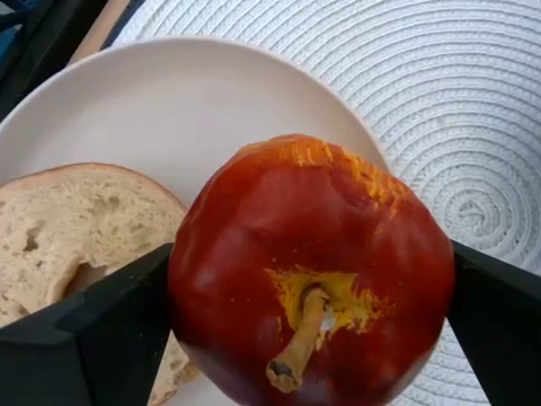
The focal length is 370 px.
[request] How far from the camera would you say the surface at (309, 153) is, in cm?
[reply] 8.2 cm
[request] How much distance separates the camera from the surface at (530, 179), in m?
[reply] 0.158 m
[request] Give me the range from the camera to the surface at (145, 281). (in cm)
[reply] 8.2 cm
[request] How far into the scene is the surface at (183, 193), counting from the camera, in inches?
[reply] 6.3 in
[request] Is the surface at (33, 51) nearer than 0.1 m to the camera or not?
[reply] no
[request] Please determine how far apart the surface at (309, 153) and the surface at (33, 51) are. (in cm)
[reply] 16.3 cm
